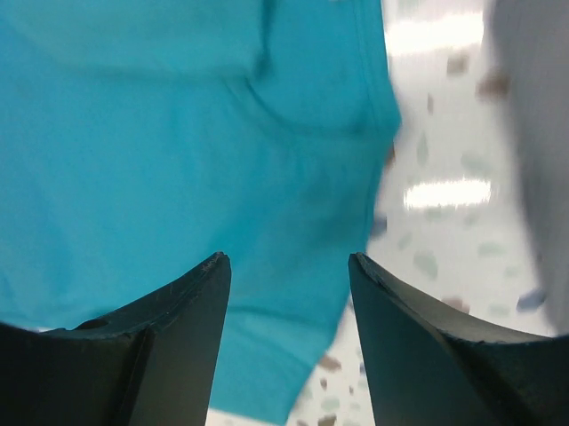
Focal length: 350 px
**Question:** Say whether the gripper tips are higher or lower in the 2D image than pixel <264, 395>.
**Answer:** The gripper tips are higher in the 2D image.

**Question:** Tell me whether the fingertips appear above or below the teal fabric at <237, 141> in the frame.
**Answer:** The fingertips appear below the teal fabric at <237, 141> in the frame.

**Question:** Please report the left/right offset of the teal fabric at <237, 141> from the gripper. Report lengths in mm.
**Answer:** Around 30 millimetres left.

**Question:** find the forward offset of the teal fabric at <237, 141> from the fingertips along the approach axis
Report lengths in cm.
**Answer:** 8.4 centimetres or so.

